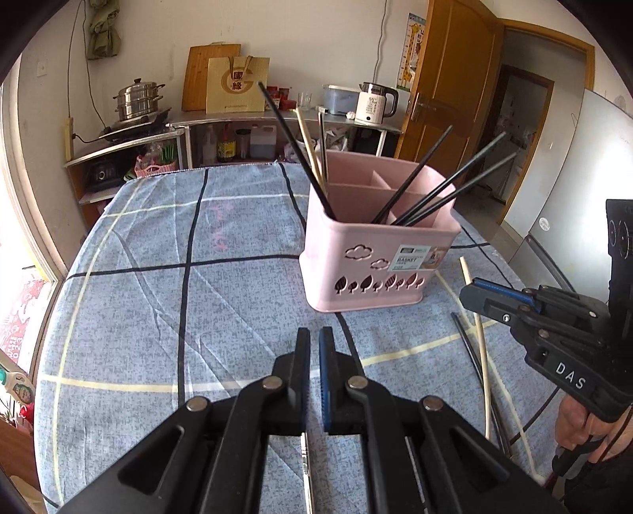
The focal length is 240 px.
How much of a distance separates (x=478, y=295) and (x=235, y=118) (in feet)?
3.79

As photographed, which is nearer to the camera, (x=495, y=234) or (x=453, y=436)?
(x=453, y=436)

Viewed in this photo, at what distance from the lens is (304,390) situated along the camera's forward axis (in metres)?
0.08

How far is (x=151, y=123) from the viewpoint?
771mm

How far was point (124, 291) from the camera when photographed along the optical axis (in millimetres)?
228

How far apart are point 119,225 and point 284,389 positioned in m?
0.41

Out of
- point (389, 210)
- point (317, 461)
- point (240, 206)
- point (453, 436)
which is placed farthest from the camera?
point (240, 206)

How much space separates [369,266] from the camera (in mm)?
225

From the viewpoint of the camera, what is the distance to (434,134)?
120.5cm

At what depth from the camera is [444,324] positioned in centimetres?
26.0

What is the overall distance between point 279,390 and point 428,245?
0.20 m

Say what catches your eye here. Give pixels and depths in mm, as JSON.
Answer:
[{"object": "metal chopstick", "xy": [307, 471], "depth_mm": 142}]

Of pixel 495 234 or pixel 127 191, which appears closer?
pixel 127 191

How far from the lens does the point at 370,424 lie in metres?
0.06

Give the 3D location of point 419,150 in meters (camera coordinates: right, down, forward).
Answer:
(0.661, -0.750, 1.270)

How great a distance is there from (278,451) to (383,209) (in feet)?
0.78

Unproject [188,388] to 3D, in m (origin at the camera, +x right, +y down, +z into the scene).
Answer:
(-0.108, 0.101, 0.175)

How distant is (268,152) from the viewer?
4.409ft
